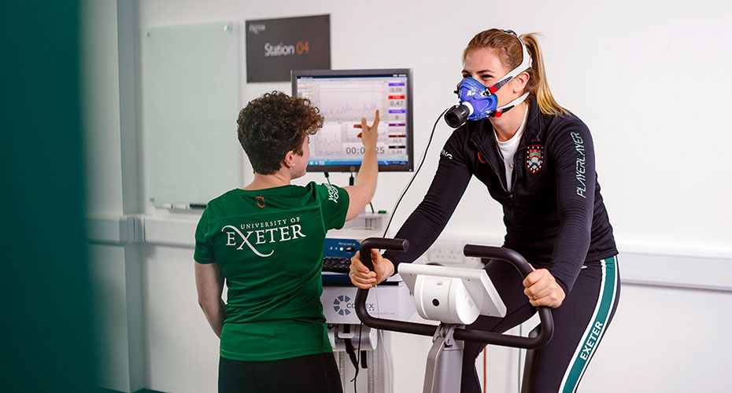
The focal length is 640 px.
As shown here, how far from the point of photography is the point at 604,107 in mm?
2434

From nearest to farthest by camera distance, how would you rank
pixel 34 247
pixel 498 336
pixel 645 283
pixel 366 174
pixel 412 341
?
pixel 498 336, pixel 34 247, pixel 366 174, pixel 645 283, pixel 412 341

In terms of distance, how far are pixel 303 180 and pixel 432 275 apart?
1769 millimetres

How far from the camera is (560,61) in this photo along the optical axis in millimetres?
2477

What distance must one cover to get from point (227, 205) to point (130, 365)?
2.13 m

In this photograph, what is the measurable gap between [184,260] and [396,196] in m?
1.23

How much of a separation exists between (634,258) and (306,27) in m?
1.71

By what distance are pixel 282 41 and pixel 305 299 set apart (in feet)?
5.23

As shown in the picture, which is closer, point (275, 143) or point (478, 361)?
point (275, 143)

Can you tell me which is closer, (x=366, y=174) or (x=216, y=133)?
(x=366, y=174)

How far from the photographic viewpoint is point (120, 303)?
3.32 meters

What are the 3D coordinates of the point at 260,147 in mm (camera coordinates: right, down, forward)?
(-288, -135, 1753)

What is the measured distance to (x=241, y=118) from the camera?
5.93 ft

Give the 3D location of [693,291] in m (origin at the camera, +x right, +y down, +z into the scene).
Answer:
(1.22, 0.35, 2.38)

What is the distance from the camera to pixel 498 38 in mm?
1652

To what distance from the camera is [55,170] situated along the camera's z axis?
152cm

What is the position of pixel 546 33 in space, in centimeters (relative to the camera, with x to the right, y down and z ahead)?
(70, -64, 249)

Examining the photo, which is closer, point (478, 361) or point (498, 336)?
point (498, 336)

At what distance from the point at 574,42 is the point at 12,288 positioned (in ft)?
6.74

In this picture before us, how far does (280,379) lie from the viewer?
1.70 meters

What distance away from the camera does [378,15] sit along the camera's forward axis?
279cm

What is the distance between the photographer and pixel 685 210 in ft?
7.72

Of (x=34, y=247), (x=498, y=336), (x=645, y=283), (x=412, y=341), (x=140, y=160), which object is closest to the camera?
(x=498, y=336)
